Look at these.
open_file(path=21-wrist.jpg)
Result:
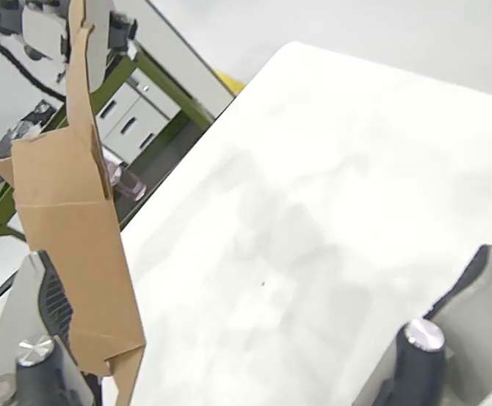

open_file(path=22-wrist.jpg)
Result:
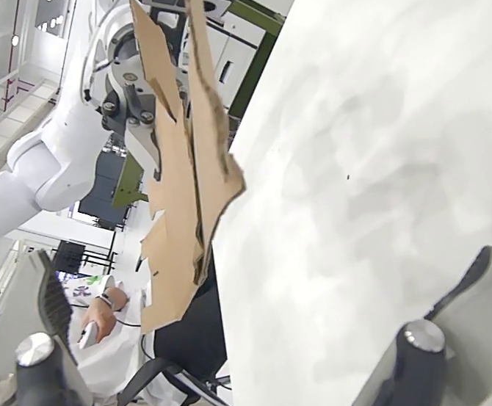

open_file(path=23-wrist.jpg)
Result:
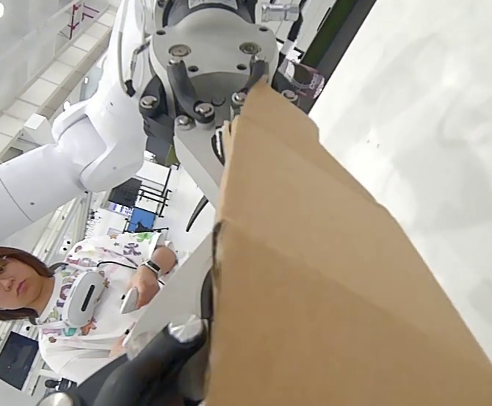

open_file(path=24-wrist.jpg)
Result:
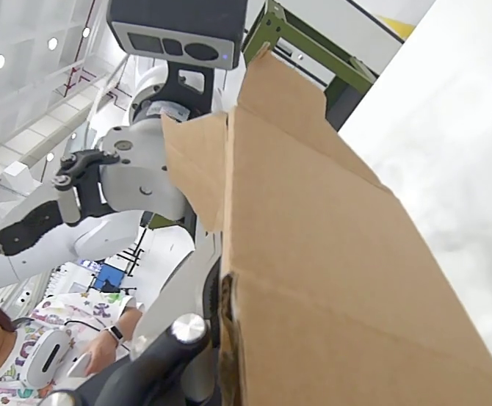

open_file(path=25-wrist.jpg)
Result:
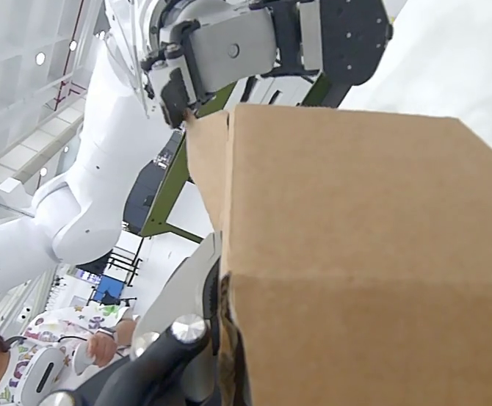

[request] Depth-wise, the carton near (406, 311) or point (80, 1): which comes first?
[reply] Measured from the camera, the closer of the carton near (406, 311) and point (80, 1) is the carton near (406, 311).
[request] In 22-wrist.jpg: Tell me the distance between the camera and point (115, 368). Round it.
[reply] The distance from the camera to point (115, 368) comes out to 88 centimeters.
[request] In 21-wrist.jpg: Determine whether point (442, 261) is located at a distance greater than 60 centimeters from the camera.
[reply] nope
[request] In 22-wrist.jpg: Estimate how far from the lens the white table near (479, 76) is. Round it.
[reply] The depth of the white table near (479, 76) is 23 centimeters.
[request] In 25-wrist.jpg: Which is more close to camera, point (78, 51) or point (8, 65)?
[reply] Of point (78, 51) and point (8, 65), the one in front from the camera's view is point (8, 65).
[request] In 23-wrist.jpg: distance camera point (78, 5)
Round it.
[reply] The camera sees point (78, 5) at a depth of 595 centimeters.
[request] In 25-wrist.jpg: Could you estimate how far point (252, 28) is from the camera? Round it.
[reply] The distance from the camera to point (252, 28) comes out to 22 centimeters.
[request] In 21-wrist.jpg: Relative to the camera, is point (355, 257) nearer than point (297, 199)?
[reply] yep
